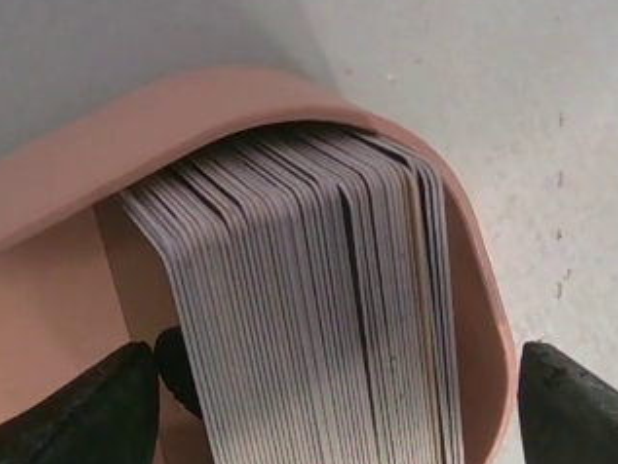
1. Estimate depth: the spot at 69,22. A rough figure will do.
15 centimeters
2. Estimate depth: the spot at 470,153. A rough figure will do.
19 centimeters
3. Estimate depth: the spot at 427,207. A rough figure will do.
13 centimeters
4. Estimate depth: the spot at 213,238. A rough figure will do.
12 centimeters
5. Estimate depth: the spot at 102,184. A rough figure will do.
13 centimeters
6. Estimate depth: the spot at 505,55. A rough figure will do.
18 centimeters
